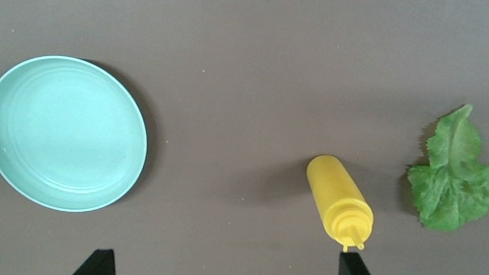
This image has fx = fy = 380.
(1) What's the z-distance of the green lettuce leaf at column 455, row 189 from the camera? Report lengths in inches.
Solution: 19.3 inches.
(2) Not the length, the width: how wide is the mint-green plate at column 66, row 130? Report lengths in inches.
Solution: 7.8 inches.
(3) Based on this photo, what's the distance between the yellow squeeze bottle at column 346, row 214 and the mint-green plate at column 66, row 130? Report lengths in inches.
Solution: 14.0 inches.
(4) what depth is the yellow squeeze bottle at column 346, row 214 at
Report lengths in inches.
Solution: 13.8 inches.
